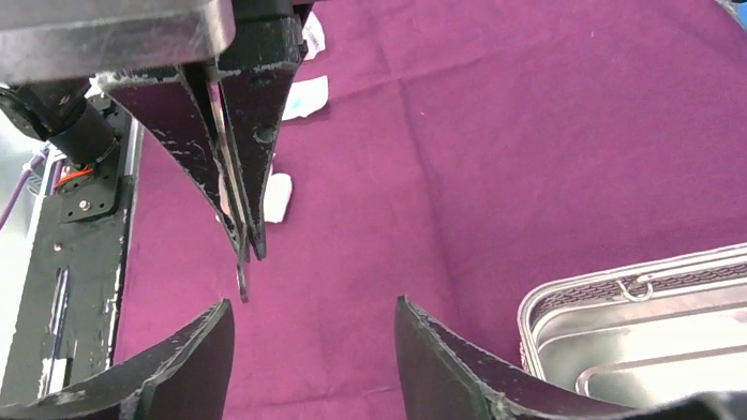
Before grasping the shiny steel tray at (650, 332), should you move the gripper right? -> Yes.
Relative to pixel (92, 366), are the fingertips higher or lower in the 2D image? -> The fingertips are higher in the 2D image.
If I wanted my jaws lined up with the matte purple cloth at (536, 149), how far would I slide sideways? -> About 19.4 centimetres right.
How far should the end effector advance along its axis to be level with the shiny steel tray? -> Approximately 7.7 centimetres.
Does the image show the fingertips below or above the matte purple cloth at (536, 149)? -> In the image, the fingertips are below the matte purple cloth at (536, 149).
